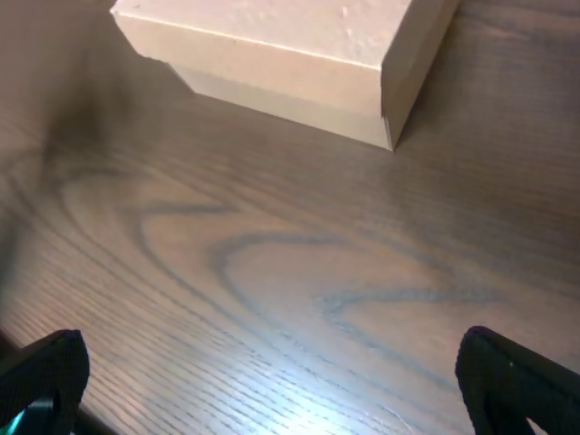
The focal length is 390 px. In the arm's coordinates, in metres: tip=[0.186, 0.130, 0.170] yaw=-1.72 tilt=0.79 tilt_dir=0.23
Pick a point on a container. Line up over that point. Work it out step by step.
Container: pixel (285, 48)
Spot straight below the gripper: (367, 343)
Gap right in the picture ~ -0.019 m
Gap up in the picture ~ 0.152 m
Picture right, in the arm's axes = (cos(yaw), sin(yaw)) = (cos(-1.72), sin(-1.72)) = (-0.149, -0.989)
Picture up, in the arm's axes = (-sin(yaw), cos(yaw)) = (0.989, -0.149)
Move = gap right * picture right + gap up * picture up = -0.019 * (-0.149, -0.989) + 0.152 * (0.989, -0.149) = (0.153, -0.004) m
Goal = tip + move = (0.186, 0.130) + (0.153, -0.004) = (0.339, 0.126) m
Length of the move = sqrt(0.153**2 + (-0.004)**2) = 0.153 m
Lined up to begin with (within 0.02 m)? 0.153 >= 0.02, so no
